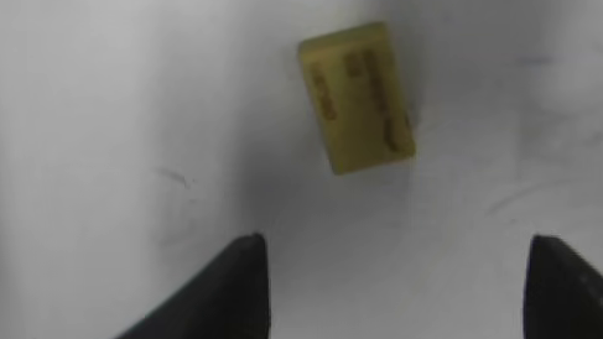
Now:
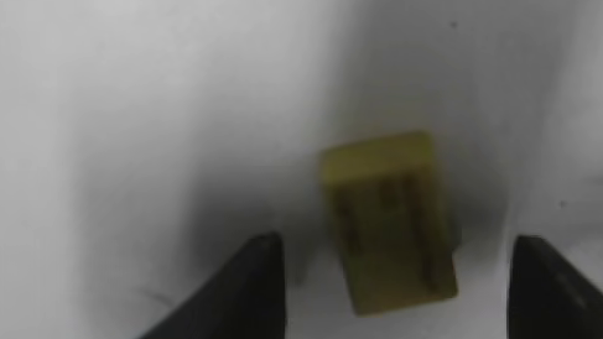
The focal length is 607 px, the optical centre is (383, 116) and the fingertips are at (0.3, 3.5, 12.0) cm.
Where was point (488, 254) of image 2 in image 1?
[438, 120]
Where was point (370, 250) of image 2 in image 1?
[341, 114]
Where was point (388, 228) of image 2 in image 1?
[353, 91]
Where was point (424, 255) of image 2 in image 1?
[384, 118]
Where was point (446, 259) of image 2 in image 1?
[403, 122]
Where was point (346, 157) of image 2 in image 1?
[318, 41]
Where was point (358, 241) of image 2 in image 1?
[331, 107]
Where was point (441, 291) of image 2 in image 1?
[401, 151]
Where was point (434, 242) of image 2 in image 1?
[392, 106]
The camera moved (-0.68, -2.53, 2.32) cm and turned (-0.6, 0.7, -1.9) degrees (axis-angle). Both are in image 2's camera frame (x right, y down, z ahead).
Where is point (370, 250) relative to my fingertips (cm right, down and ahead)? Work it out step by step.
Match in image 1: (341, 114)
Lens distortion: small
Corrected for the turn = (341, 114) rotated by (0.6, -0.7, 1.9) degrees = (334, 106)
Disparity in y = 106 - 250 = -144 px
Pixels from centre = 106 - 116 = -10 px
Depth = (focal length * move down - pixels from centre * move ahead) / disparity = (607 * (-2.53) - (-10) * 2.32) / (-144) = (-1535.71 - (-23.2)) / (-144) = -1512.51 / (-144) = 10.5 cm
Right of the camera = (x - centre x) * depth / focal length = (370 - 383) * 10.5 / 607 = -0.2 cm
Down from the camera = (y - centre y) * depth / focal length = (250 - 116) * 10.5 / 607 = 2.3 cm
From the fingertips = (right, down, depth) - fingertips = (-0.2, 2.3, 10.5) - (0.3, 3.5, 12.0) = (-0.5, -1.2, -1.5) cm
Between the fingers? maybe
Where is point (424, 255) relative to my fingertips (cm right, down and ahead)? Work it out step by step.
Match in image 1: (384, 118)
Lens distortion: small
Corrected for the turn = (384, 118) rotated by (0.6, -0.7, 1.9) degrees = (377, 112)
Disparity in y = 112 - 255 = -143 px
Pixels from centre = 112 - 116 = -4 px
Depth = (focal length * move down - pixels from centre * move ahead) / disparity = (607 * (-2.53) - (-4) * 2.32) / (-143) = (-1535.71 - (-9.28)) / (-143) = -1526.43 / (-143) = 10.7 cm
Right of the camera = (x - centre x) * depth / focal length = (424 - 383) * 10.7 / 607 = 0.7 cm
Down from the camera = (y - centre y) * depth / focal length = (255 - 116) * 10.7 / 607 = 2.5 cm
From the fingertips = (right, down, depth) - fingertips = (0.7, 2.5, 10.7) - (0.3, 3.5, 12.0) = (0.4, -1.0, -1.3) cm
Between the fingers? maybe
